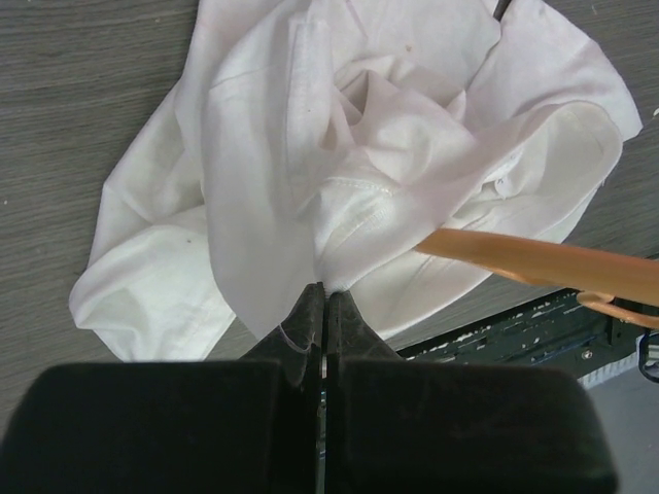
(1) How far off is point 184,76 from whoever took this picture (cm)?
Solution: 21.2 cm
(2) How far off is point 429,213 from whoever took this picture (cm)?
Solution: 14.9 cm
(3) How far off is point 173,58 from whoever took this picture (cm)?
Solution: 22.5 cm
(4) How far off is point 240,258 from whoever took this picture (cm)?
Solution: 17.5 cm
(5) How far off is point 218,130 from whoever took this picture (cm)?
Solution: 18.2 cm
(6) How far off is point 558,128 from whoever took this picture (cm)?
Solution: 21.5 cm
